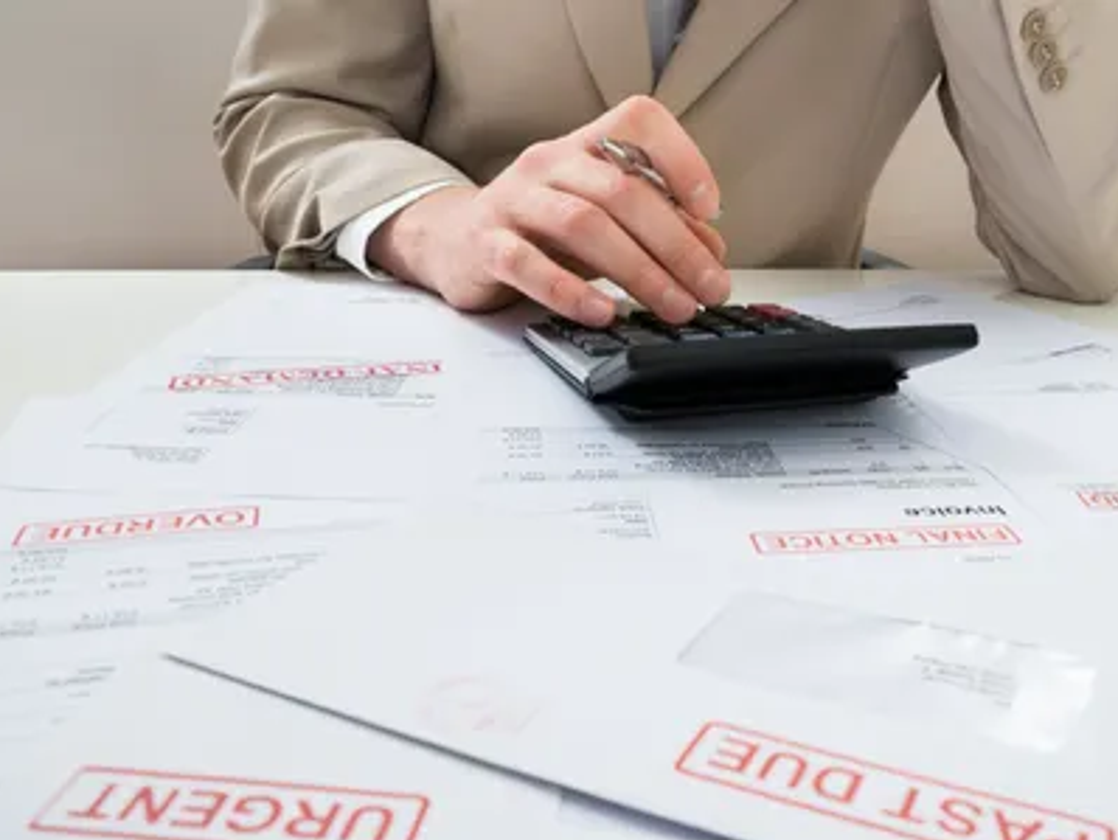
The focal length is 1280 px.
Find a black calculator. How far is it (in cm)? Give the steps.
Pixel: (740, 361)
Endpoints: (549, 361), (976, 344)
Size in the image = √((976 - 549)² + (361 - 344)²) = 427 px
Real size ≈ 15.2 cm
Depth = focal length · real size / size in the image = 1280 · 15.2 / 427 = 45.6 cm
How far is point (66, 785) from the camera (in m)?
0.272
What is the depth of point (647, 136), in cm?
57.4
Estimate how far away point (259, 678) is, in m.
0.303
